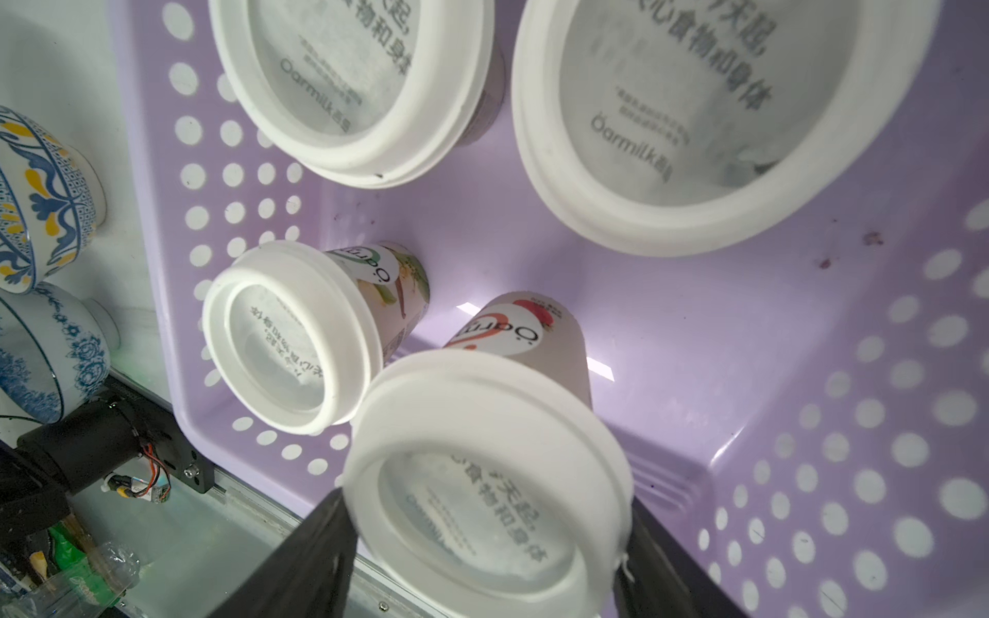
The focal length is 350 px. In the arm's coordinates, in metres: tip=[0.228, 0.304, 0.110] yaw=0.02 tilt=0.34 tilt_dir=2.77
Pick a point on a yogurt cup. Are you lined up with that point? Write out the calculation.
Yogurt cup: at (310, 316)
Where the gripper would land: (539, 354)
Offset right in the image ≈ -0.063 m
Offset up in the image ≈ 0.040 m
Image right, in the arm's axes = (cos(yaw), sin(yaw)) = (cos(0.02), sin(0.02)) = (1.000, 0.020)
Image up, in the arm's axes = (-sin(yaw), cos(yaw)) = (-0.020, 1.000)
Move = offset right × image right + offset up × image up = -0.063 × (1.000, 0.020) + 0.040 × (-0.020, 1.000) = (-0.064, 0.039) m
Target = tip + move = (0.228, 0.304) + (-0.064, 0.039) = (0.164, 0.343) m
Length of the move = √((-0.064)² + 0.039²) = 0.075 m
Lined up (within 0.02 m)? 0.075 ≥ 0.02, so no
